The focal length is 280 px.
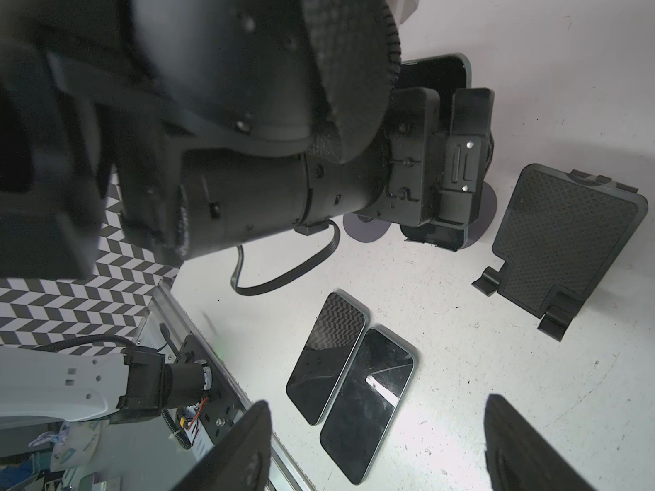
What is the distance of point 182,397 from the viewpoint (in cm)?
44.4

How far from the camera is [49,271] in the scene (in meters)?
0.103

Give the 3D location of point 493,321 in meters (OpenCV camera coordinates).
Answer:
(0.160, 0.069, 0.243)

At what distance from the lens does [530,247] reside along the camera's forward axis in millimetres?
173

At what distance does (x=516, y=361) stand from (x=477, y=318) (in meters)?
0.047

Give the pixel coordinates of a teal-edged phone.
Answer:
(437,71)

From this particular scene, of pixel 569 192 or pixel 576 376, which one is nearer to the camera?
pixel 569 192

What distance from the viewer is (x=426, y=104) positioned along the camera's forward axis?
5.17 inches

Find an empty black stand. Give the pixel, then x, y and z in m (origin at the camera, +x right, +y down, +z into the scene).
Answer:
[561,238], at (0.148, -0.005, 0.156)

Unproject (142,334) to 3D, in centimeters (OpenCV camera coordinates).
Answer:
(-41.4, 19.5, 69.2)

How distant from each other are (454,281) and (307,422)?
0.244 metres

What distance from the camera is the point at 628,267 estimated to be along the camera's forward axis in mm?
191

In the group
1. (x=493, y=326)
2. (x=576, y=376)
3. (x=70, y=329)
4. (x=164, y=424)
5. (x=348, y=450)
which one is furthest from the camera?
(x=70, y=329)

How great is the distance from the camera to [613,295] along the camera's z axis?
7.55 inches

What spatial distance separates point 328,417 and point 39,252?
30.6 cm

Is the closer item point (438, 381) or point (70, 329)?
point (438, 381)

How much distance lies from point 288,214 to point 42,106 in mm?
72

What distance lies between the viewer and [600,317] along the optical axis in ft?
0.634

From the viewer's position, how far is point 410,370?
0.894 ft
